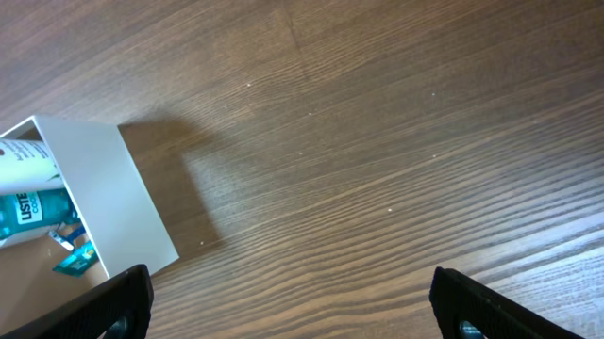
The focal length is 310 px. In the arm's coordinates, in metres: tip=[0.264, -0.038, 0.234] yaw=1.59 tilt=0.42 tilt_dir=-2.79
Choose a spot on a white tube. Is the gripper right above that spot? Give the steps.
White tube: pixel (30, 174)
Where the gripper would land: (331, 193)
Offset right in the picture ~ -0.266 m
Offset up in the picture ~ 0.021 m
Picture right, in the arm's axes = (cos(yaw), sin(yaw)) = (cos(1.59), sin(1.59)) = (-0.019, 1.000)
Picture up, in the arm's axes = (-sin(yaw), cos(yaw)) = (-1.000, -0.019)
Move = offset right * picture right + offset up * picture up = -0.266 * (-0.019, 1.000) + 0.021 * (-1.000, -0.019) = (-0.016, -0.266) m
Goal = tip + move = (0.264, -0.038) + (-0.016, -0.266) = (0.248, -0.304) m
Length of the move = sqrt((-0.016)**2 + (-0.266)**2) = 0.266 m
Lined up (within 0.02 m)? 0.266 >= 0.02, so no
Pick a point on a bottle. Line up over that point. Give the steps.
Bottle: pixel (32, 210)
Where the gripper would land: (331, 193)
Offset right in the picture ~ -0.297 m
Offset up in the picture ~ -0.017 m
Picture right, in the arm's axes = (cos(yaw), sin(yaw)) = (cos(1.59), sin(1.59)) = (-0.019, 1.000)
Picture up, in the arm's axes = (-sin(yaw), cos(yaw)) = (-1.000, -0.019)
Move = offset right * picture right + offset up * picture up = -0.297 * (-0.019, 1.000) + (-0.017) * (-1.000, -0.019) = (0.023, -0.297) m
Goal = tip + move = (0.264, -0.038) + (0.023, -0.297) = (0.287, -0.335) m
Length of the move = sqrt(0.023**2 + (-0.297)**2) = 0.298 m
Lined up before moving (within 0.02 m)? 0.298 >= 0.02, so no
